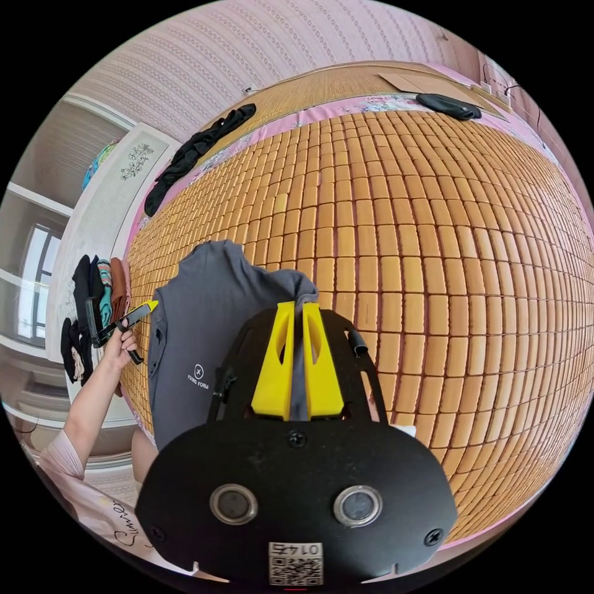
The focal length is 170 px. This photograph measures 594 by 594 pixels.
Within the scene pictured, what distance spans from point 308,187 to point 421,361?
0.263 meters

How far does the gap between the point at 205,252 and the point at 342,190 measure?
25.5 cm

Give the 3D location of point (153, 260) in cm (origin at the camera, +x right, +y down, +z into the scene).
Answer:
(-48.1, -14.1, 44.8)

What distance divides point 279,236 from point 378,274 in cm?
14.1

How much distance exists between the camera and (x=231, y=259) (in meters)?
0.245

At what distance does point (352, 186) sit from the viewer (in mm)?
196

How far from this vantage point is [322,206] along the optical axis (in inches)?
8.20

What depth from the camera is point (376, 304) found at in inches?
6.44

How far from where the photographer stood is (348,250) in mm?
184

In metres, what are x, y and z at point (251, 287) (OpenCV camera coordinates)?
(-0.063, -0.021, 0.228)

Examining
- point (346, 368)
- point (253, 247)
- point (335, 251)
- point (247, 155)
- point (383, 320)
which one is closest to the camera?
point (346, 368)

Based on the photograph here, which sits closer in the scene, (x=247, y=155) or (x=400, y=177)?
(x=400, y=177)

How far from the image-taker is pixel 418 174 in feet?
0.520

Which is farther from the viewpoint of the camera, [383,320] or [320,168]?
[320,168]

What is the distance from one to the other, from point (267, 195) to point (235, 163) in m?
0.223

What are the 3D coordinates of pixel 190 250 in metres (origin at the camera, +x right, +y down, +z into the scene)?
(-0.239, -0.115, 0.335)

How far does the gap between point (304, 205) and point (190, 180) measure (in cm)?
57.3

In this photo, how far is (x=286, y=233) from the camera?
22.4cm

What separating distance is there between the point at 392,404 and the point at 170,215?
0.744 m

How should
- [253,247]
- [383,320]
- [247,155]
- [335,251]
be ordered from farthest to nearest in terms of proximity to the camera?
[247,155] > [253,247] > [335,251] > [383,320]

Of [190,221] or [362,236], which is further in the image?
[190,221]

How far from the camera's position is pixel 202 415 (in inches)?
9.41

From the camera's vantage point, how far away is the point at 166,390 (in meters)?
0.290
